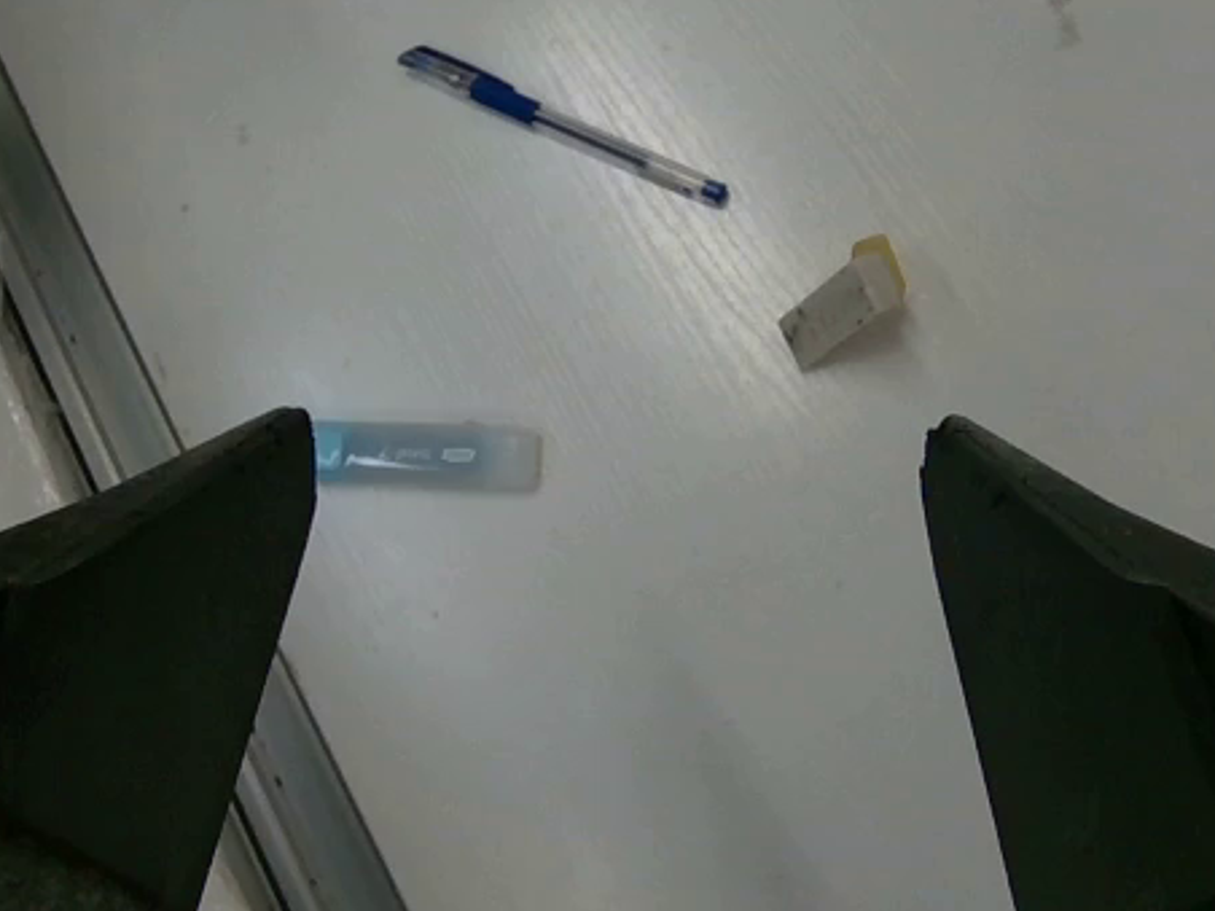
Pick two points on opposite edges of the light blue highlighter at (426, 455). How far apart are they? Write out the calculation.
Real size ≈ 2.5 cm
Endpoints: (426, 489), (427, 422)
Size in the image = √((427 - 426)² + (489 - 422)²) = 67 px
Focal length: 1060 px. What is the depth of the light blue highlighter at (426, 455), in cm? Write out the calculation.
Distance from the camera = focal length × real size / size in the image = 1060 × 2.5 / 67 = 39.6 cm
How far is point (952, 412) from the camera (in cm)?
38.0
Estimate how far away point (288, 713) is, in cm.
40.2
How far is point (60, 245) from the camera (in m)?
0.458
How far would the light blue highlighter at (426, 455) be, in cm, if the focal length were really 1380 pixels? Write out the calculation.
Distance from the camera = focal length × real size / size in the image = 1380 × 2.5 / 67 = 51.5 cm
